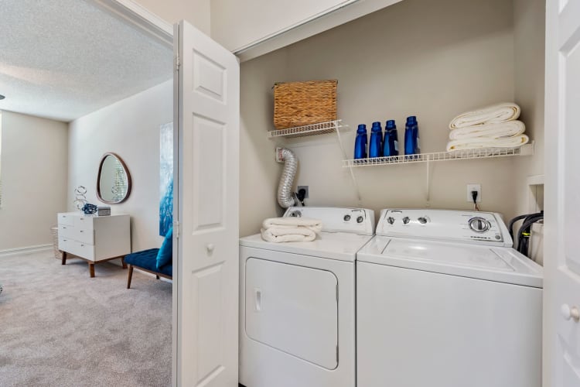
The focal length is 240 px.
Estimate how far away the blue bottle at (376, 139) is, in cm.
164.5
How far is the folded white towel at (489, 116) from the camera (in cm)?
126.0
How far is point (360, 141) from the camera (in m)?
1.713
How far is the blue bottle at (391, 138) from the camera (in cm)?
161.5
